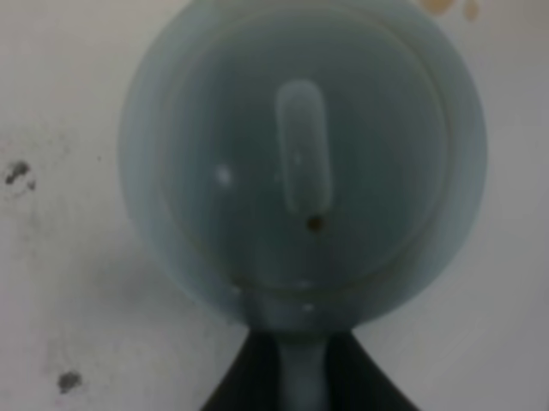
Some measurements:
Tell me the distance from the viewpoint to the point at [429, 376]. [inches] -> 13 in.
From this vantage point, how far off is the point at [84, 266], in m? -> 0.20 m.
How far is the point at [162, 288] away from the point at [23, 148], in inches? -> 3 in.
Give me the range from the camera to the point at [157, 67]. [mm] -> 189 mm.
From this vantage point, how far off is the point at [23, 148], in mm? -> 175 mm.
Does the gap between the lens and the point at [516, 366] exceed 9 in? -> Yes.
